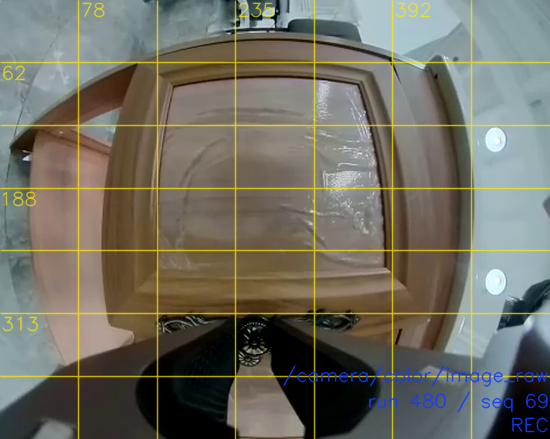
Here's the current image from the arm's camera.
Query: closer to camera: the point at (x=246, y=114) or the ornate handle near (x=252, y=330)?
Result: the ornate handle near (x=252, y=330)
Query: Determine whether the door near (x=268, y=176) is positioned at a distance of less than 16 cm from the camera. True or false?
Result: true
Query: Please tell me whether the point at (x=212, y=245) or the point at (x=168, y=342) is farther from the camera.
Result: the point at (x=212, y=245)
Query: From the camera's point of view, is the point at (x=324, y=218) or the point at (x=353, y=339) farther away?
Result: the point at (x=324, y=218)
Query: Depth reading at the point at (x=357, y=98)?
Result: roughly 14.1 cm
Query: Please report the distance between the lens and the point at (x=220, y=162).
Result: roughly 12.3 cm
